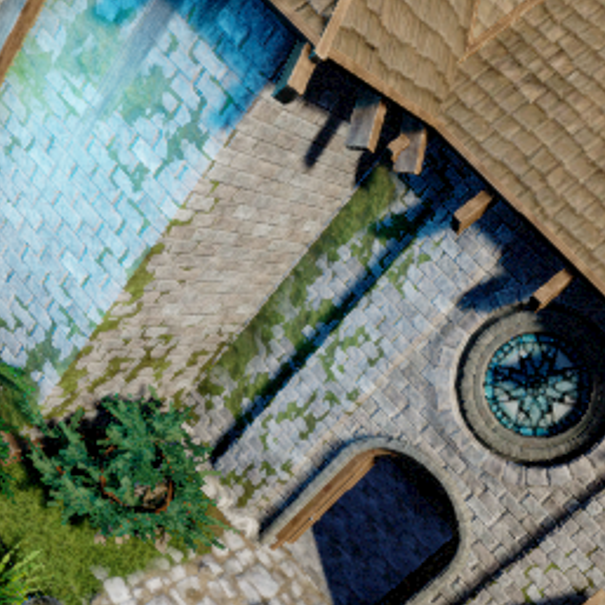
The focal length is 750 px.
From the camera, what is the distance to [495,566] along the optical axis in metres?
9.17

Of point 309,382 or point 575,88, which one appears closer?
point 575,88

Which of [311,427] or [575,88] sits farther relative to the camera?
[311,427]

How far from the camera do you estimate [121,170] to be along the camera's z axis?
830 centimetres

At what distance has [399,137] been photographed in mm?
9317

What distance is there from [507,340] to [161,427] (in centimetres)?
455

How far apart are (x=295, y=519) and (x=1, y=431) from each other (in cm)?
416

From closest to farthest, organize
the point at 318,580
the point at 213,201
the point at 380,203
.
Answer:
the point at 213,201, the point at 380,203, the point at 318,580

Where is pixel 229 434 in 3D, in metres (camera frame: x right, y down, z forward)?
(-1.09, 2.03, 11.25)

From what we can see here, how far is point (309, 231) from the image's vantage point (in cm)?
1035

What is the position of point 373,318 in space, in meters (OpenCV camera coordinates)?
(0.94, 0.26, 9.92)

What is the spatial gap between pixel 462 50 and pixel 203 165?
373 cm

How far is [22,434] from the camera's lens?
9.11m

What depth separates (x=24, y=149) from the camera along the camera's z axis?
896cm

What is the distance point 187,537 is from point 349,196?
4887 millimetres

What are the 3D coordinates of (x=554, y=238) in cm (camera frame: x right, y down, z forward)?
(283, -66, 849)

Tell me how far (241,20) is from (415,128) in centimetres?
260

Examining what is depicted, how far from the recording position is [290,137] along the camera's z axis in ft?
27.5

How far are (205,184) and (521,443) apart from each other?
4887mm

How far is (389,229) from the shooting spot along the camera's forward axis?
1006 centimetres

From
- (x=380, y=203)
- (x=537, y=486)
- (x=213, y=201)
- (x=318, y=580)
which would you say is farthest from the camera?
(x=318, y=580)

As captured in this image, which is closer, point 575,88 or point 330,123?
point 330,123

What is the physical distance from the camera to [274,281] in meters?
10.7
